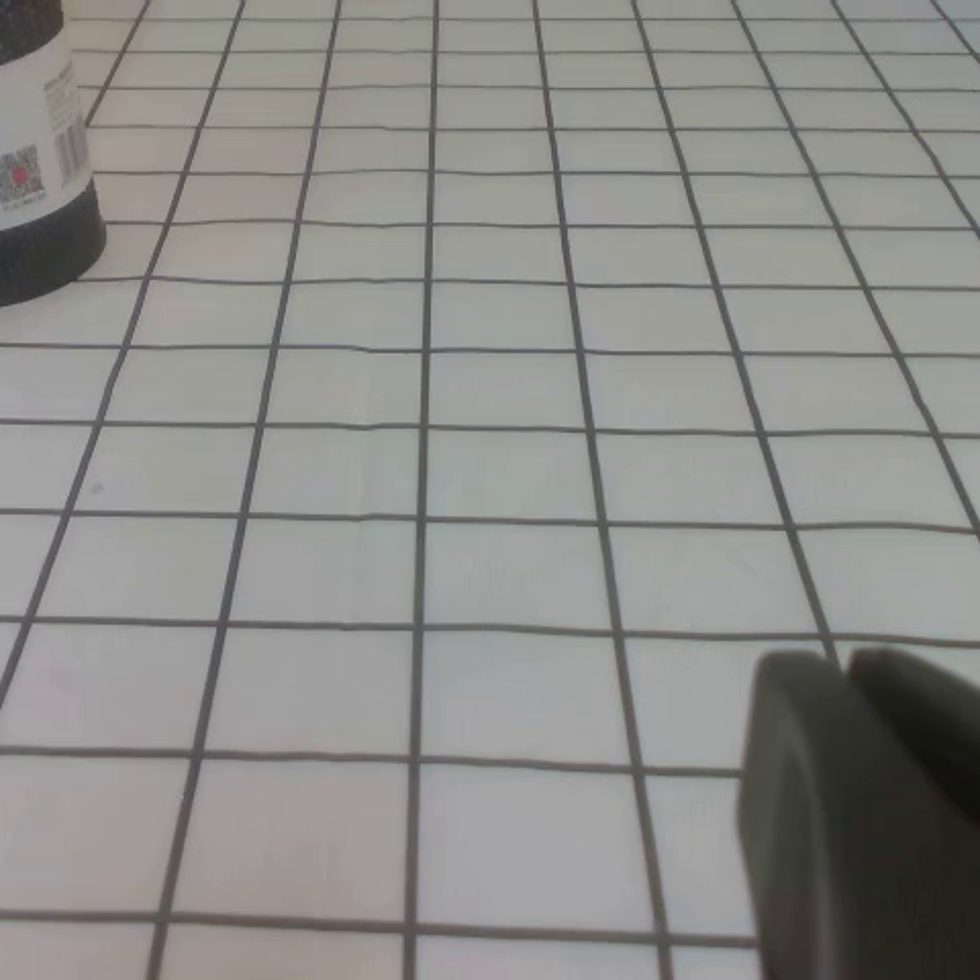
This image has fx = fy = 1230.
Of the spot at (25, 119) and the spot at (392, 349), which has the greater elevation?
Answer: the spot at (25, 119)
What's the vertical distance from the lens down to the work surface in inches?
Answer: about 8.8 in
